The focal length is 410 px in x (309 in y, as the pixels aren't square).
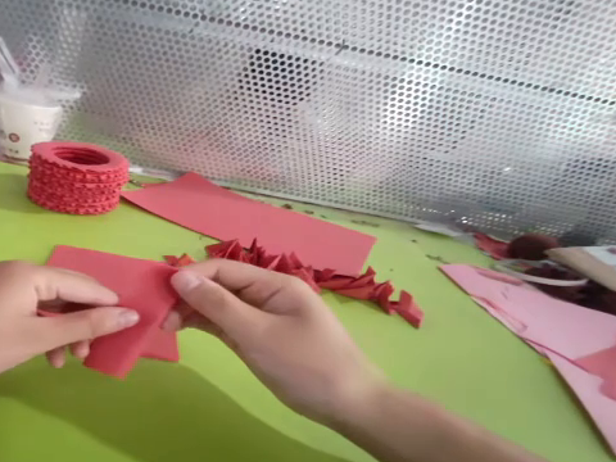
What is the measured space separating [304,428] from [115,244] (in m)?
0.249

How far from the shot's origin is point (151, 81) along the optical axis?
1476 millimetres

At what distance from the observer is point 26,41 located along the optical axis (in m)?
1.168

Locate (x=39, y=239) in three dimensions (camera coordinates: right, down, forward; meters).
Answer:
(-0.226, 0.007, 0.307)

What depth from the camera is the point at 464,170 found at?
129.8cm

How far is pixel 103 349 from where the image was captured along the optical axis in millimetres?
171

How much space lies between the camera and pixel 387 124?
1.533 m

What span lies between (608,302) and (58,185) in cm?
68.0

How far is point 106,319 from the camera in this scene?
0.534 feet

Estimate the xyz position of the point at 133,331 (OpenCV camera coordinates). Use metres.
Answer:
(-0.078, 0.064, 0.178)

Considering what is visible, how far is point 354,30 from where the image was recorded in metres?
1.714

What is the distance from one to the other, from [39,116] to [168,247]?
0.318 m

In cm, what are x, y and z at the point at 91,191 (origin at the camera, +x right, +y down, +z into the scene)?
(-21.3, -5.8, 38.3)

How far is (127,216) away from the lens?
429mm

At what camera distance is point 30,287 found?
0.141m

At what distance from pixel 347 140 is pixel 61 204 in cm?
112.8

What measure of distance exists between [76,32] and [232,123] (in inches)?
27.13
